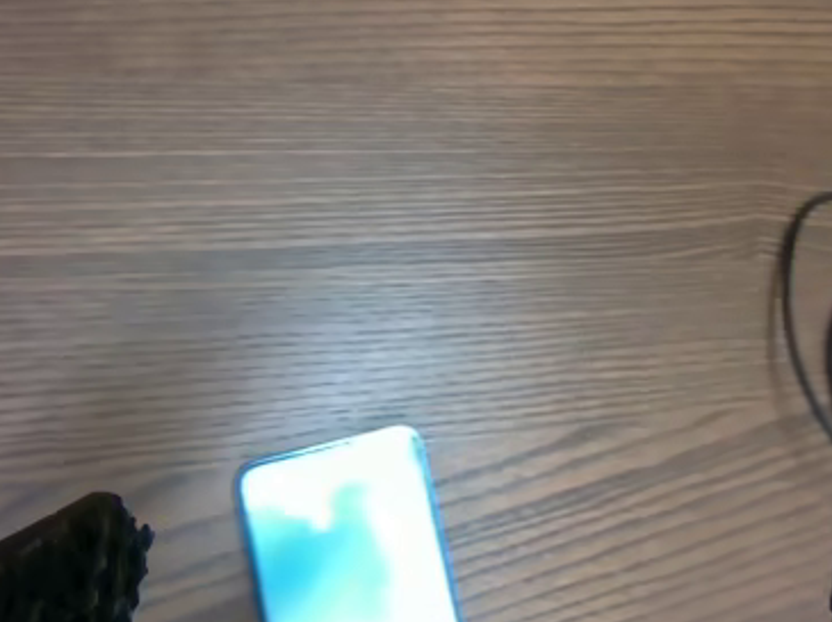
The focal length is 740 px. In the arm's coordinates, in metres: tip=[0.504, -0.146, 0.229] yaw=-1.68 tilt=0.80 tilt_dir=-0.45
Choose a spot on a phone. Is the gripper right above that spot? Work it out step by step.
Phone: at (336, 500)
Spot straight below the gripper: (309, 496)
Gap right in the picture ≈ 0.011 m
Gap up in the picture ≈ -0.002 m
Picture right, in the arm's axes = (cos(yaw), sin(yaw)) = (cos(-1.68), sin(-1.68)) = (-0.109, -0.994)
Picture up, in the arm's axes = (-sin(yaw), cos(yaw)) = (0.994, -0.109)
Move = gap right × picture right + gap up × picture up = 0.011 × (-0.109, -0.994) + (-0.002) × (0.994, -0.109) = (-0.003, -0.011) m
Goal = tip + move = (0.504, -0.146) + (-0.003, -0.011) = (0.501, -0.157) m
Distance to move = √((-0.003)² + (-0.011)²) = 0.011 m
Lined up (within 0.02 m)? 0.011 < 0.02, so yes
